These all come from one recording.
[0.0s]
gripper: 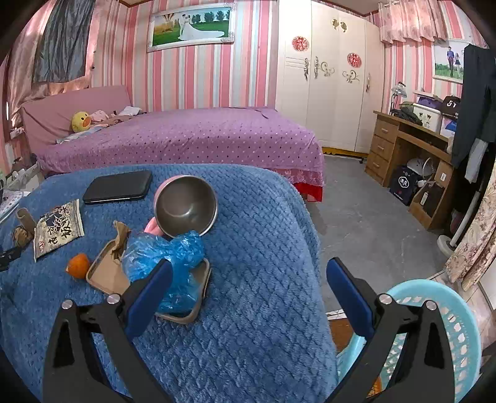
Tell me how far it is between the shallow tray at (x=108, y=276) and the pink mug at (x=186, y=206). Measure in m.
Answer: 0.148m
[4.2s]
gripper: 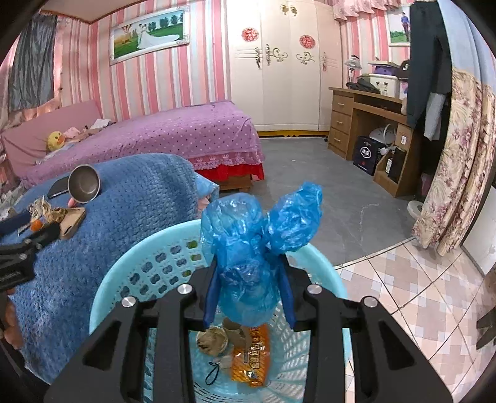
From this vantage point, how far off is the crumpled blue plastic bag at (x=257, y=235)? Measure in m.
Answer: 0.102m
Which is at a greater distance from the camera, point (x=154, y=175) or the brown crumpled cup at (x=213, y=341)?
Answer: point (x=154, y=175)
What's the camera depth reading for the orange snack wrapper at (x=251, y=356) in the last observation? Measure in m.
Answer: 0.250m
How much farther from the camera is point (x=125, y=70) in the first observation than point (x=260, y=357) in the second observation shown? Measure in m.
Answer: 1.758m
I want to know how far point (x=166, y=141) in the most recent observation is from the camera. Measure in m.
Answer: 0.936m
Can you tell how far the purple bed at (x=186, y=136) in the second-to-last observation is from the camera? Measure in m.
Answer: 0.878m
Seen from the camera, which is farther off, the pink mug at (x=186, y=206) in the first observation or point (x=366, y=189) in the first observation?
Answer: point (x=366, y=189) in the first observation
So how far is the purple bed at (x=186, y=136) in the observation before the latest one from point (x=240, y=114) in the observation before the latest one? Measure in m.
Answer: 0.772m
